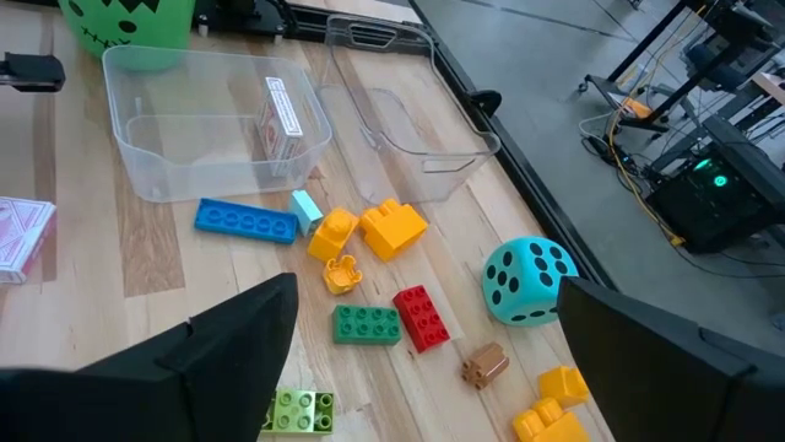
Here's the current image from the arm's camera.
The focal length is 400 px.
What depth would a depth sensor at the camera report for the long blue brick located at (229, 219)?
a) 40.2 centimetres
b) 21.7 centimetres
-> a) 40.2 centimetres
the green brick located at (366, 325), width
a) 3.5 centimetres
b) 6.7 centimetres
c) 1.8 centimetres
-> a) 3.5 centimetres
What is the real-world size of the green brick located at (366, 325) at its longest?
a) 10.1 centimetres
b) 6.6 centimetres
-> b) 6.6 centimetres
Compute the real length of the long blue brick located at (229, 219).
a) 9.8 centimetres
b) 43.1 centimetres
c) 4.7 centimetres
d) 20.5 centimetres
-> a) 9.8 centimetres
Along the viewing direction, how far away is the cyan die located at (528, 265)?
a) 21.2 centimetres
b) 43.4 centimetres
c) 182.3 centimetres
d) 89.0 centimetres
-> b) 43.4 centimetres
